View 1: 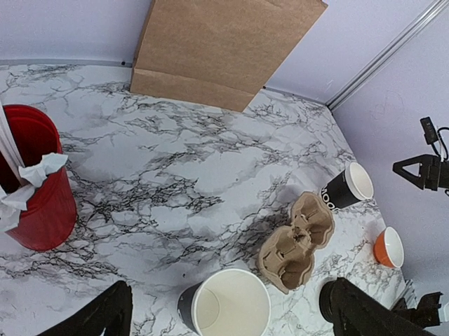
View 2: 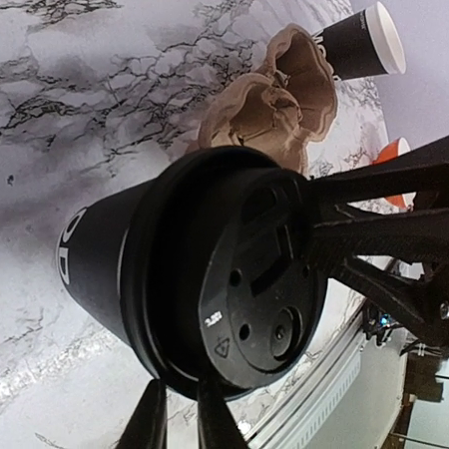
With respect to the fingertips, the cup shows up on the right side of the frame.
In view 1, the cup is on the right.
